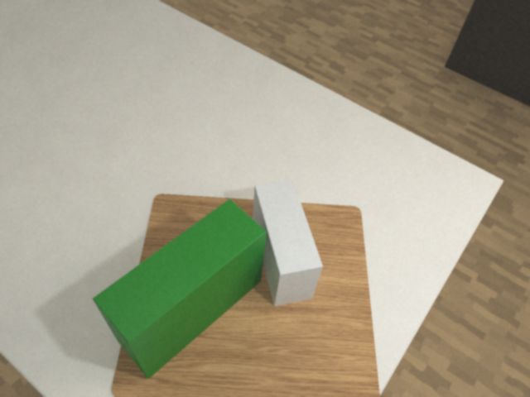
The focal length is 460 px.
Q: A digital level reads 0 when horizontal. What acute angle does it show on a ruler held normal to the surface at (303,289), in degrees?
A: about 0 degrees
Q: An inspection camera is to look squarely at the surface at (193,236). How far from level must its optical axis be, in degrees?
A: about 90 degrees
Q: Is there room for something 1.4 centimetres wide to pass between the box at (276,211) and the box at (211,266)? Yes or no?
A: no
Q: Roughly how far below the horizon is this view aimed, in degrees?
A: about 54 degrees
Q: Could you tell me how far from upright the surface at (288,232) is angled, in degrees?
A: about 90 degrees
